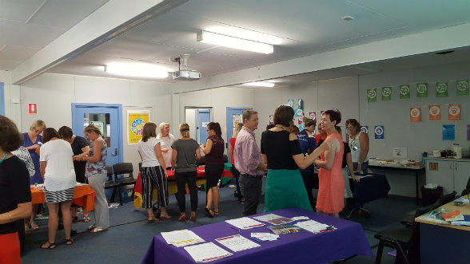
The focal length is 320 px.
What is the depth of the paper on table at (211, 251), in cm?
193.0
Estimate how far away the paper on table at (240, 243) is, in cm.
208.0
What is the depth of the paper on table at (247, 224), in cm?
249.8
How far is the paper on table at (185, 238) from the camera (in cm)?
219.1
